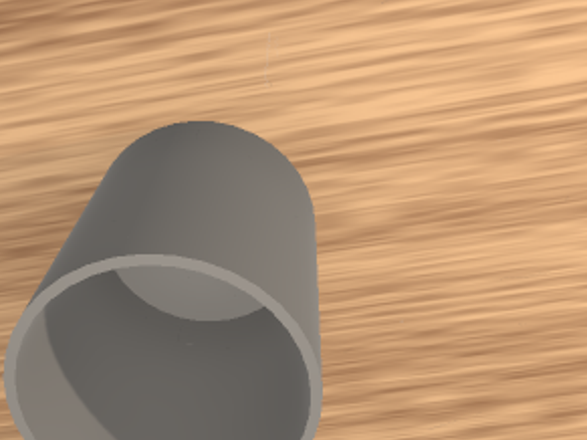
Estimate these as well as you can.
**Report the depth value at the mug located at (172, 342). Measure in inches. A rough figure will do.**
12 inches

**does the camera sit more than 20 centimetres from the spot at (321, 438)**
yes

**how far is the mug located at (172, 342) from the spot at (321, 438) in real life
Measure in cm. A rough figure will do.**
9 centimetres

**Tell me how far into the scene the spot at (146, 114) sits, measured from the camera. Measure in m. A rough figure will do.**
0.29 metres

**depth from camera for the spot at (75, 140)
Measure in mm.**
292 millimetres

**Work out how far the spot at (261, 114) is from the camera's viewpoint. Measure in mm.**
288 millimetres

